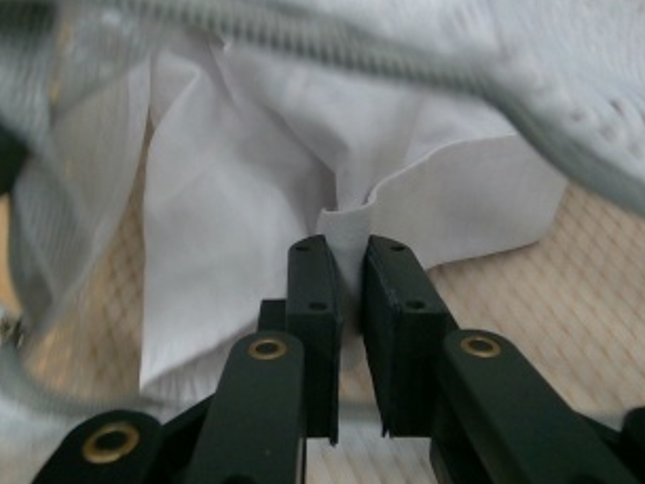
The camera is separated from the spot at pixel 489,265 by 6.1 inches.
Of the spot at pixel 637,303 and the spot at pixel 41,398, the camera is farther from the spot at pixel 637,303.
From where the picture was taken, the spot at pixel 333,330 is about 2.9 inches away.
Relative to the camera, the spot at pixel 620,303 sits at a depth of 5.8 inches.
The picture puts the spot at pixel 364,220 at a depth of 3.9 inches.
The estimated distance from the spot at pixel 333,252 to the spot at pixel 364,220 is 0.4 inches.
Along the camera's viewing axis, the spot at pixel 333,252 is 3.8 inches out.
